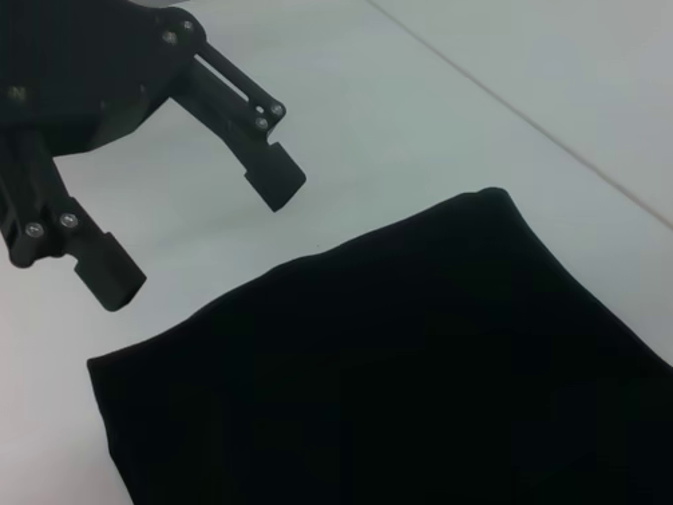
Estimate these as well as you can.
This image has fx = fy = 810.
closest to cam between the point at (475, 264) and the point at (8, 198)? Answer in JSON.
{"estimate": "point at (8, 198)"}
How far are the point at (475, 264) and the point at (529, 453) from each other? Use meters. Answer in JSON.
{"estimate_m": 0.121}
What's the distance to the point at (582, 248) from the camera position? Use meters. Answer in JSON.
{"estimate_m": 0.451}
Tell me the distance between the camera and the point at (422, 34). Use meters. Answer in JSON.
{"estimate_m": 0.659}
Which is farther away in this picture, the point at (26, 406) or the point at (157, 237)? Answer in JSON.
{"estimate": "point at (157, 237)"}
What distance is there between the point at (157, 237) and the point at (422, 34)? Use meters. Answer in JSON.
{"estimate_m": 0.304}
need distance the point at (582, 248) to the point at (26, 406)
Use meters. Answer in JSON.
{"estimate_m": 0.299}
